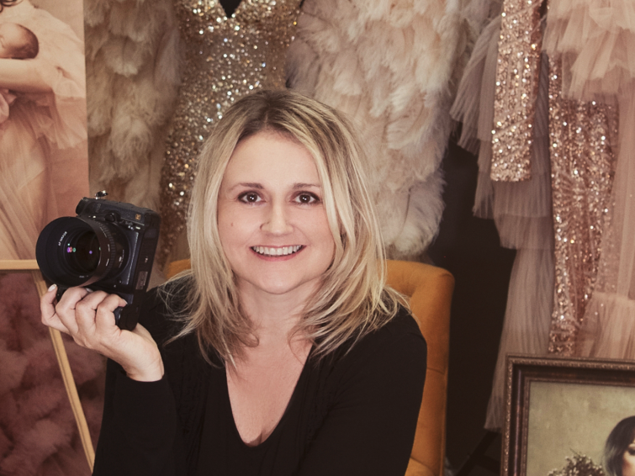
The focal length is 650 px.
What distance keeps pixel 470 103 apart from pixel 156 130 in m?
0.84

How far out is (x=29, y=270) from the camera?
4.66ft

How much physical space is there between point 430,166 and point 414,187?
0.08 m

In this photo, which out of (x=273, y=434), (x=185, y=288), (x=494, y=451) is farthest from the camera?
(x=494, y=451)

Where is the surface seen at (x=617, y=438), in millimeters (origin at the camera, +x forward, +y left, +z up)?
(1274, -567, -380)

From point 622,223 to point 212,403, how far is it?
907mm

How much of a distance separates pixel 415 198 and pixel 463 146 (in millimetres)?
196

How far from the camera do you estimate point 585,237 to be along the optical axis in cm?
144

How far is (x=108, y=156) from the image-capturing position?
1.72 m

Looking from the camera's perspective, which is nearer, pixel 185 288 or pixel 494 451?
pixel 185 288

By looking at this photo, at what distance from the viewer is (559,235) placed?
1.45 m

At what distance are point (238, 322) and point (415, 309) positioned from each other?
50 cm

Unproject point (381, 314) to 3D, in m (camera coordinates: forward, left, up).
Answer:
(1.11, -0.11, -0.13)

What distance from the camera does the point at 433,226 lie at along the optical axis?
67.9 inches

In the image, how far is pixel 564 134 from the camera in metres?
1.43

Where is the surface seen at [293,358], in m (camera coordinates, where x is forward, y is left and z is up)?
(1.11, 0.04, -0.21)

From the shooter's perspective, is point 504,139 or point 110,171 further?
point 110,171

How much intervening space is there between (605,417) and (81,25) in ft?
4.55

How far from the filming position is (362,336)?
1058mm

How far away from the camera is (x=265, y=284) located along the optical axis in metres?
1.05

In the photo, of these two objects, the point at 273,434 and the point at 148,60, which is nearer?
the point at 273,434

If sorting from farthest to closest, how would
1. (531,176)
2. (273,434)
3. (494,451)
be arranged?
(494,451), (531,176), (273,434)

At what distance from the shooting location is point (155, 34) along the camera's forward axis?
1725 millimetres
